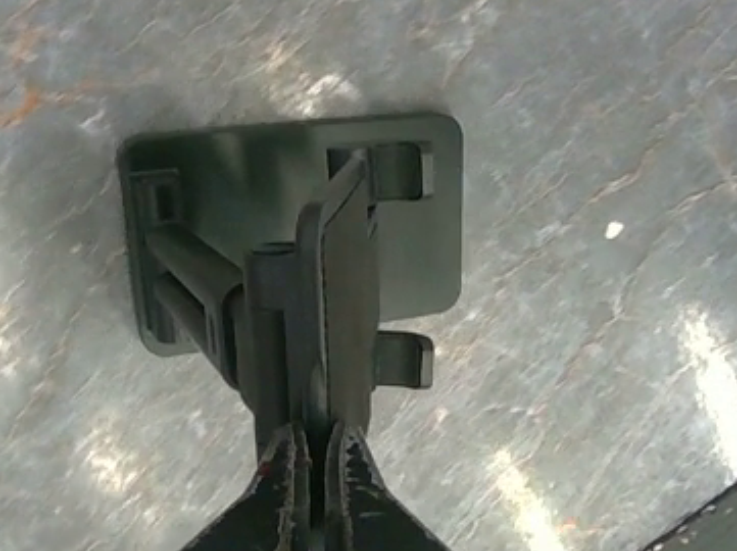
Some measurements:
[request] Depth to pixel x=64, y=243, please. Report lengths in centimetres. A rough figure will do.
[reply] Looks like 25 cm.
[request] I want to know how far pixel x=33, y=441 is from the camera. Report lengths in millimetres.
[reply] Roughly 258 mm.
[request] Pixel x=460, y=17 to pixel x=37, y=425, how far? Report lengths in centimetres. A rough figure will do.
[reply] 20 cm
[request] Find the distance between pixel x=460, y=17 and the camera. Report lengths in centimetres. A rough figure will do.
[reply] I'd say 28 cm.
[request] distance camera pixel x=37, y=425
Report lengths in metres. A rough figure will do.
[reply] About 0.26 m.
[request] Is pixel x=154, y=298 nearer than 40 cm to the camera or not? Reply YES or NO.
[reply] YES.
